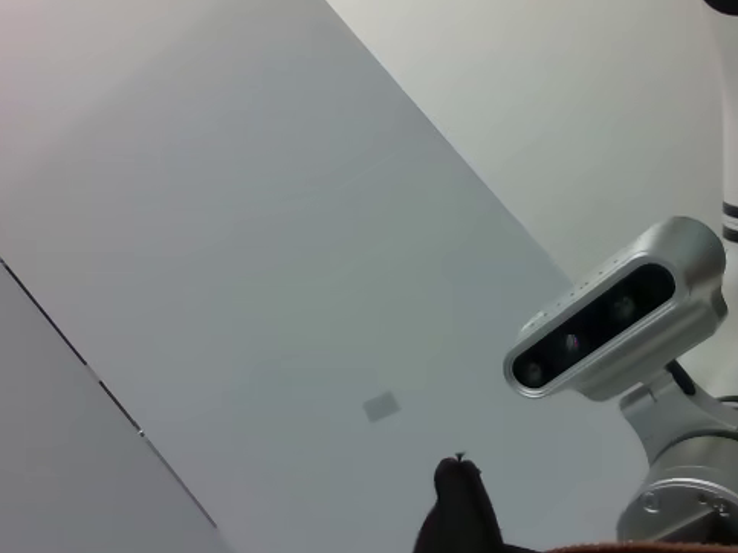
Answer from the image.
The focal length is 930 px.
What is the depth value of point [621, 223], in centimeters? It's about 82.5 cm away.
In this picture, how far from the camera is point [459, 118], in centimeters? I'd say 85.5 cm.
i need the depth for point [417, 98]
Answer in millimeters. Maybe 865 mm.
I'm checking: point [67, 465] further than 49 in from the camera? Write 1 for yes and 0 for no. 0
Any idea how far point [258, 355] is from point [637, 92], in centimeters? Roughly 41.0 cm.
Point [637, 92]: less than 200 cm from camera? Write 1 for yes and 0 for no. 1
